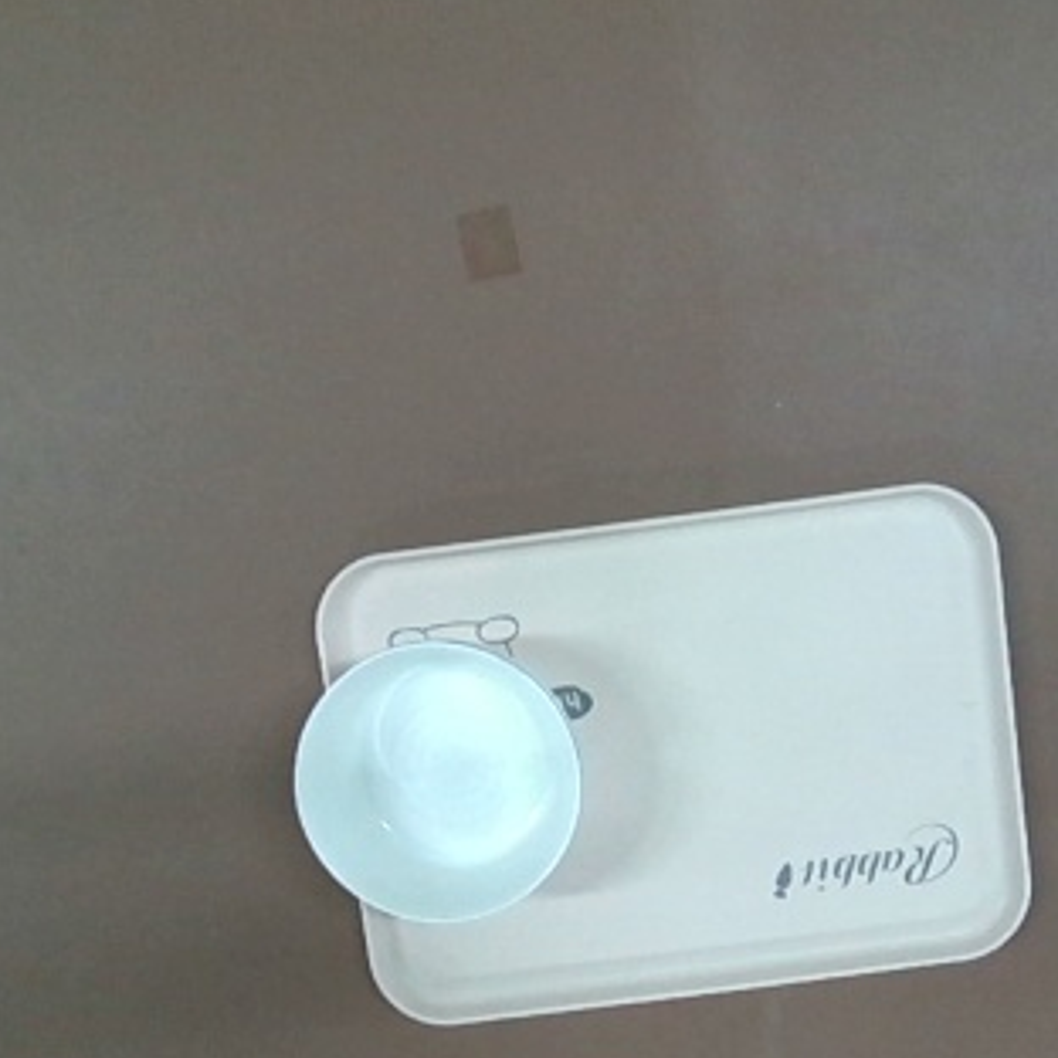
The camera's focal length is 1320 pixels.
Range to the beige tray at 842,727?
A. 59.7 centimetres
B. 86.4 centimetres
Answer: A.
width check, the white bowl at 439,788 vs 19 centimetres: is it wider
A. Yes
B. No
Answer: B.
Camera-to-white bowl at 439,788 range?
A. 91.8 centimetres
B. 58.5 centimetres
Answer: B.
